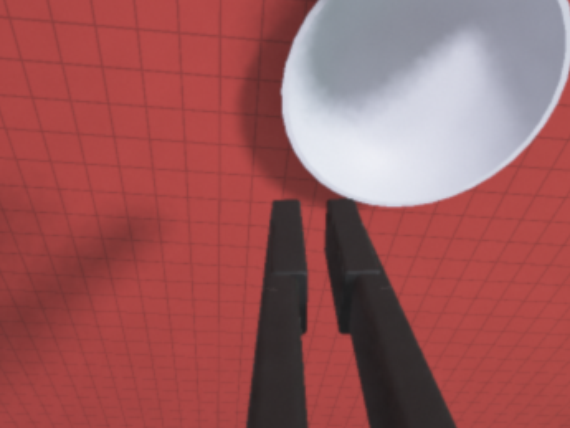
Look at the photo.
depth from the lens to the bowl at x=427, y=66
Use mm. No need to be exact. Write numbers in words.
Two hundred six millimetres
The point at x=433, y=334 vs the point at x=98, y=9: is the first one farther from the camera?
Yep
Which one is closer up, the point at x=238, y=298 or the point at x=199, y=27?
The point at x=199, y=27
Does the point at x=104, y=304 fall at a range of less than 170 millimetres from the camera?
Nope
